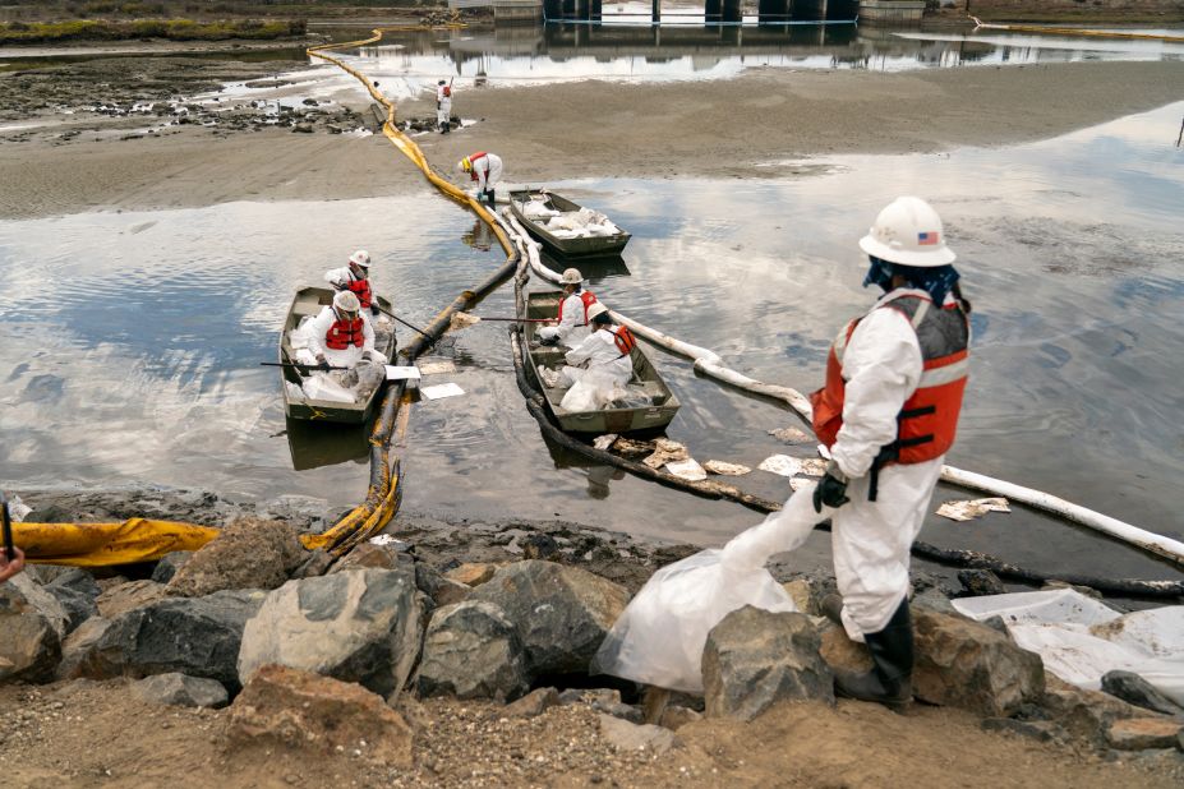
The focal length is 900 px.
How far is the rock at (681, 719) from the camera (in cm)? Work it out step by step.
Opposite edges: (664, 710), (701, 719)
Physical size ≈ 22.2 cm
Size in pixels = √((701 − 664)² + (719 − 710)²) = 38 px
Distance from the camera = focal length × physical size / size in pixels = 900 × 22.2 / 38 = 525.8 cm
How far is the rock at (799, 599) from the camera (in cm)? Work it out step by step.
Opposite edges: (793, 580), (814, 614)
Physical size ≈ 29.6 cm
Size in pixels = √((814 − 793)² + (614 − 580)²) = 40 px
Distance from the camera = focal length × physical size / size in pixels = 900 × 29.6 / 40 = 666.0 cm
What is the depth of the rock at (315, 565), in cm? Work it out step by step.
Opposite edges: (321, 548), (296, 578)
Physical size ≈ 33.3 cm
Size in pixels = √((321 − 296)² + (578 − 548)²) = 39 px
Distance from the camera = focal length × physical size / size in pixels = 900 × 33.3 / 39 = 768.5 cm
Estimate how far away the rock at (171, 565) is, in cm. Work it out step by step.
Opposite edges: (187, 551), (159, 583)
Physical size ≈ 37.0 cm
Size in pixels = √((187 − 159)² + (583 − 551)²) = 43 px
Distance from the camera = focal length × physical size / size in pixels = 900 × 37.0 / 43 = 774.4 cm
